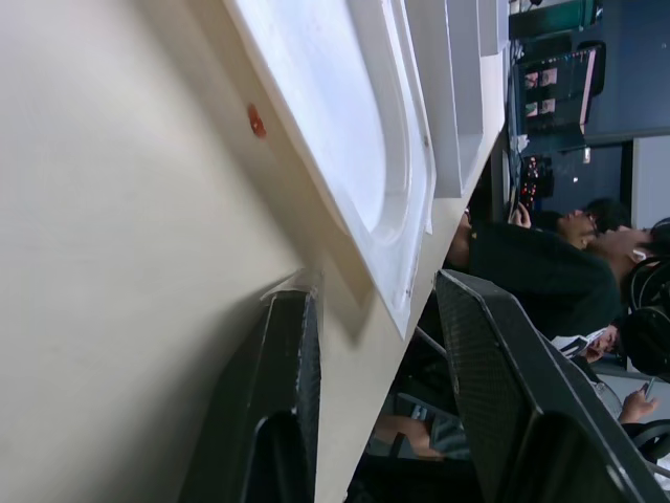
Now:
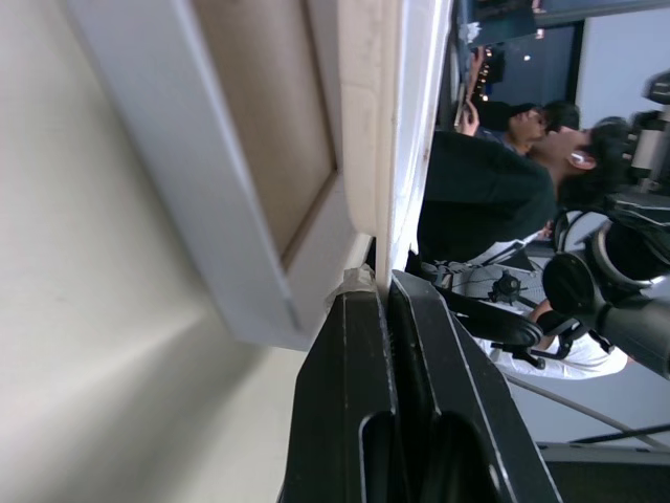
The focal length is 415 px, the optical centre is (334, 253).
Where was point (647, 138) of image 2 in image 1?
out of view
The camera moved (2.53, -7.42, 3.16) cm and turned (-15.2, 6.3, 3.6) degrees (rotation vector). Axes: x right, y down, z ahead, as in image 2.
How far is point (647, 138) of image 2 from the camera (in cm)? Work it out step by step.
In image 1: out of view, so can't triangulate
Depth ≈ 22.0 cm
